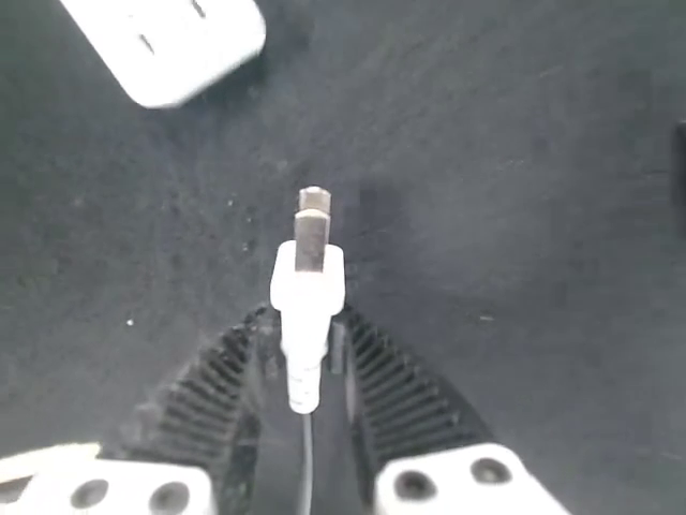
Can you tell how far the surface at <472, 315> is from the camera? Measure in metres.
Its depth is about 0.14 metres.
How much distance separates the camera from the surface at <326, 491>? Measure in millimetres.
Depth: 162 millimetres.
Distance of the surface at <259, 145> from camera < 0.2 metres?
Yep.
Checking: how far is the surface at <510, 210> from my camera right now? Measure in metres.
Its depth is about 0.13 metres.
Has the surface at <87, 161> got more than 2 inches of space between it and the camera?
Yep.
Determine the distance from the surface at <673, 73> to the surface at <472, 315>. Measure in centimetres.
roughly 8 centimetres
